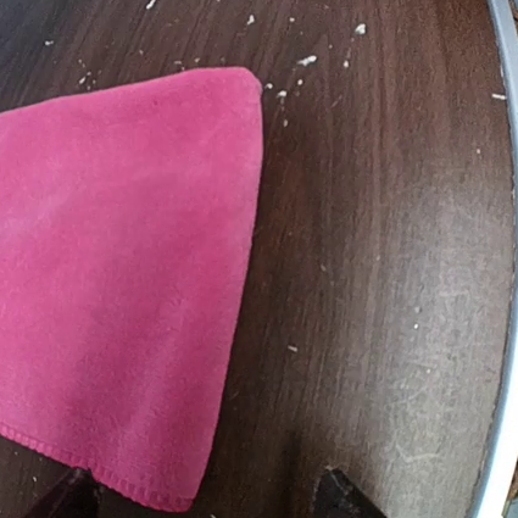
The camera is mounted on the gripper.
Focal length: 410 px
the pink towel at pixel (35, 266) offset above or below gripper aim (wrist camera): Up: 2.8 cm.
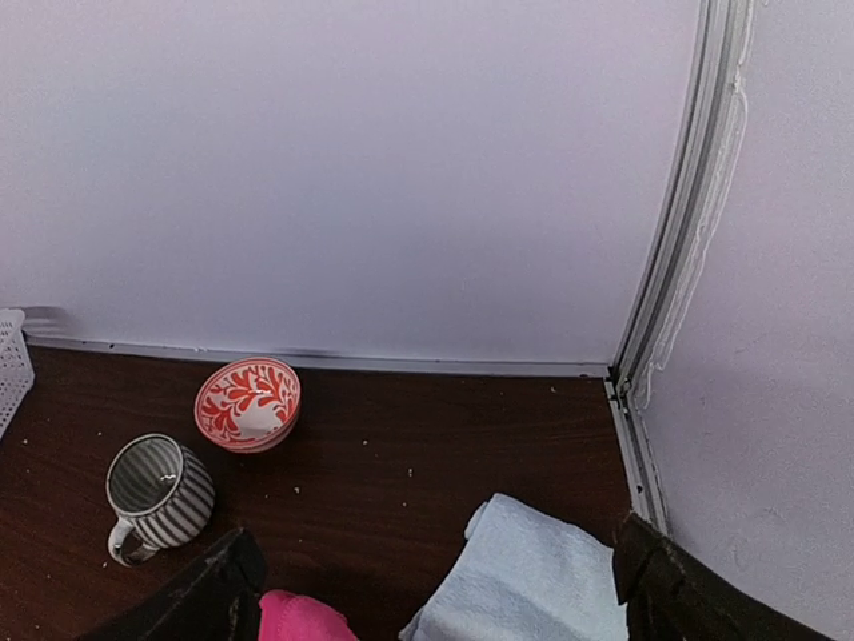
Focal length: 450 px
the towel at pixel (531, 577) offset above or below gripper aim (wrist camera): Down: 21.9 cm.
